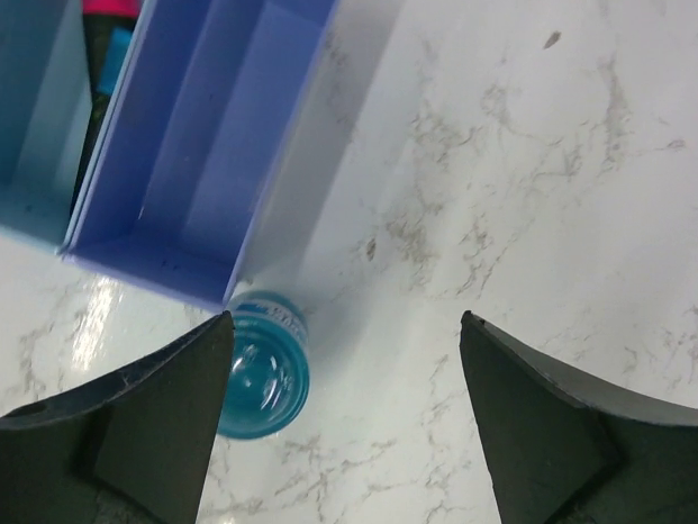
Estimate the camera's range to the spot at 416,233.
11.3in or so.
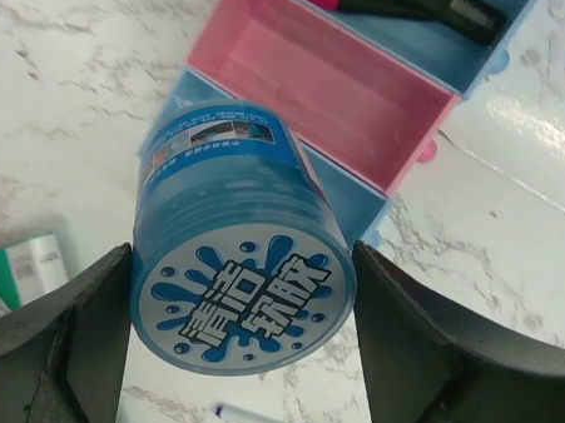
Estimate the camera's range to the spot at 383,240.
15.5in or so.
